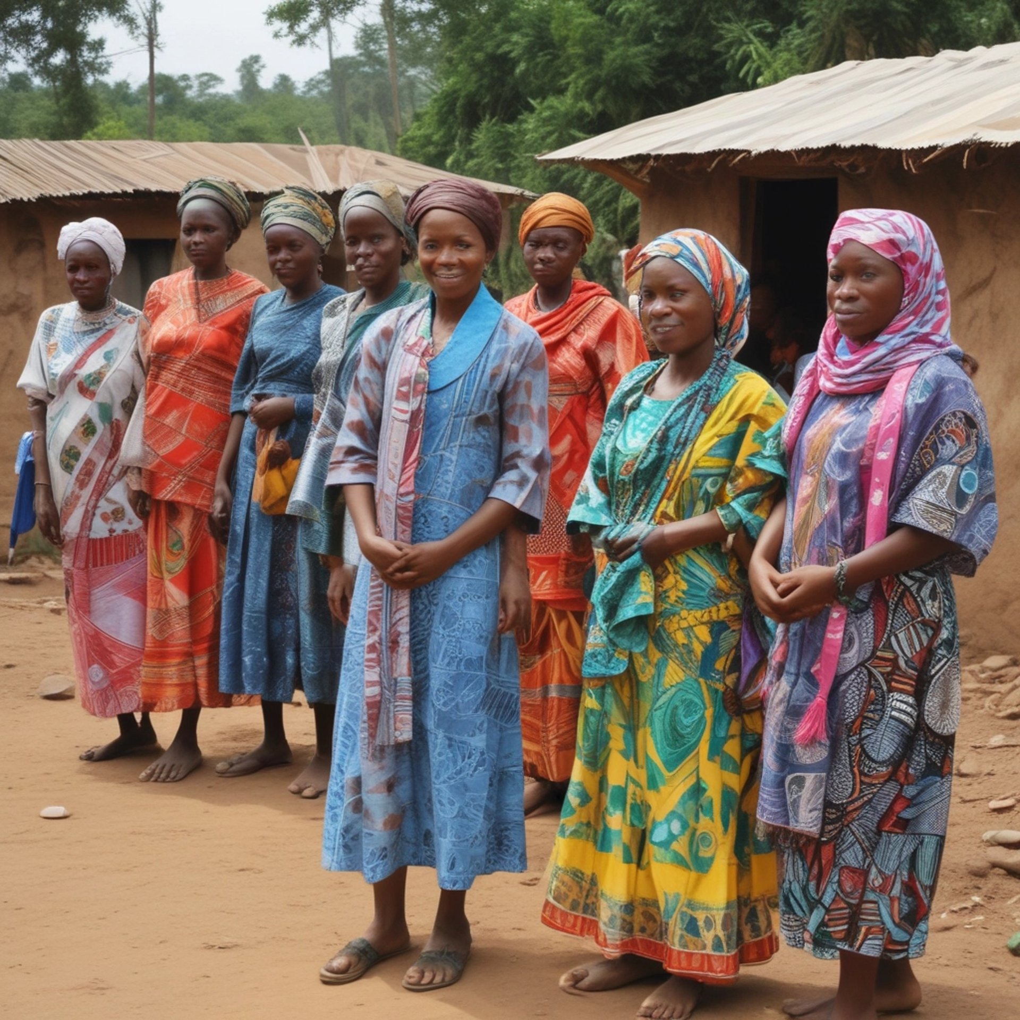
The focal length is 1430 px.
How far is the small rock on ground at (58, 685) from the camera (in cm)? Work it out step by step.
Edges: (37, 687), (75, 687)
Physical size: about 19.4 cm
Size in the image = 75 - 37 = 38 px
Distance from the camera = focal length * physical size / size in the image = 1430 * 19.4 / 38 = 730.1 cm
